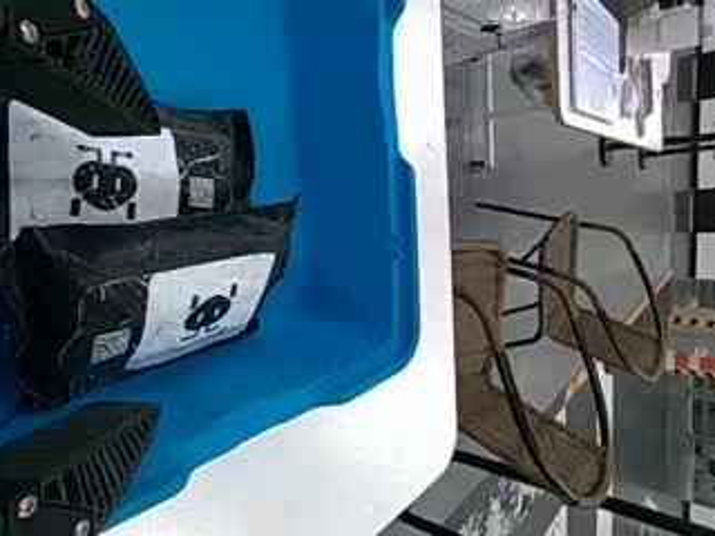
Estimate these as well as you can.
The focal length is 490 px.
Estimate the camera's range to pixel (347,32). I need it in cm. Roughly is fine.
28cm
So which is further, pixel (141,166) or pixel (492,168)?
pixel (492,168)
What distance is pixel (427,503) from the camera at (cm)? Roughly is fine.
202cm
Depth check: is pixel (311,159) in front of pixel (269,215) from the camera's point of view?
no
please estimate depth for pixel (233,362)
I need it in cm. Roughly is fine.
24cm
how far pixel (492,168) from pixel (233,362)
I need it in cm. Roughly is fine.
228cm
